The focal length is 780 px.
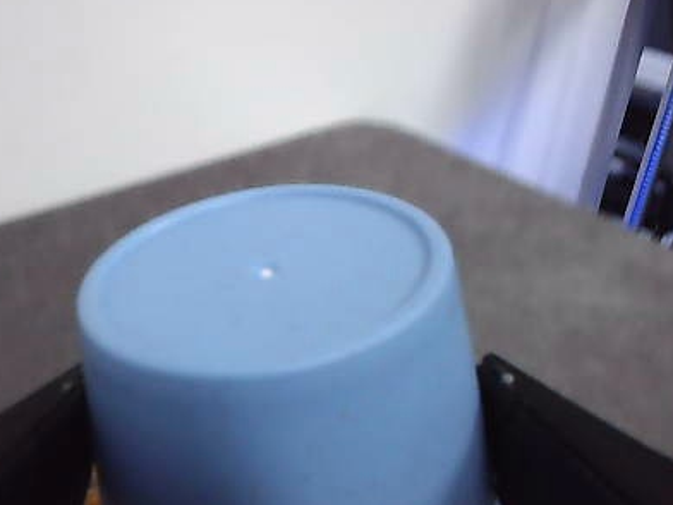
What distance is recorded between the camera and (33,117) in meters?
0.598

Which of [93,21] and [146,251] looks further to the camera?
[93,21]

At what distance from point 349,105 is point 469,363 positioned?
2.465 ft

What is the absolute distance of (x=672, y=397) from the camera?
52.7 centimetres

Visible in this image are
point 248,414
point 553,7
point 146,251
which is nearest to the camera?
point 248,414

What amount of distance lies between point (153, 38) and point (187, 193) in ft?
0.463

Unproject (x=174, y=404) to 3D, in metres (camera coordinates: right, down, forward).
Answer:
(-0.020, 0.019, 0.095)

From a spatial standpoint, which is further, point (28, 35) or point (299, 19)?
point (299, 19)

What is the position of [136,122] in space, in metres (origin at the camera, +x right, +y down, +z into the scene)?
(-0.174, -0.113, 0.667)

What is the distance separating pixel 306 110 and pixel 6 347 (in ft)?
1.355

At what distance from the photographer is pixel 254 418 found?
0.093 meters

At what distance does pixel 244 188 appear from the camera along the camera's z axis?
725mm

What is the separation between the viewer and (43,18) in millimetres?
567

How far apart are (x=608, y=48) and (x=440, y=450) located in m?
1.155

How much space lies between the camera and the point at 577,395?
1.701ft

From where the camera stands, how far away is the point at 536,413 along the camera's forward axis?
0.110 m

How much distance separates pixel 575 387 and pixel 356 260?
17.75 inches

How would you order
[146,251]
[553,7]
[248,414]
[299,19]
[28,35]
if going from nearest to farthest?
[248,414]
[146,251]
[28,35]
[299,19]
[553,7]

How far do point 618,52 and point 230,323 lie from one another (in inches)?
46.27

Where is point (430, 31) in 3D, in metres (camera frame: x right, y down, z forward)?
(0.105, -0.248, 0.876)

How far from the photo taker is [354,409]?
9.6cm

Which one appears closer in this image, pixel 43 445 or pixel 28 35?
pixel 43 445

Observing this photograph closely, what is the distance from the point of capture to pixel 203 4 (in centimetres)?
65.7
